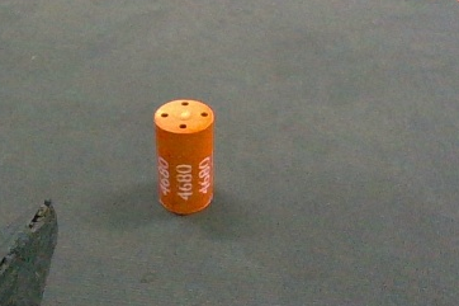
**Question:** Width across the orange cap, please. Report lengths in cm.
**Answer:** 4.3 cm

**Question:** How far off is the orange cap from whoever took this picture? Report lengths in cm.
**Answer:** 37.2 cm

**Question:** I'm curious how long the orange cap is. Report lengths in cm.
**Answer:** 9.2 cm

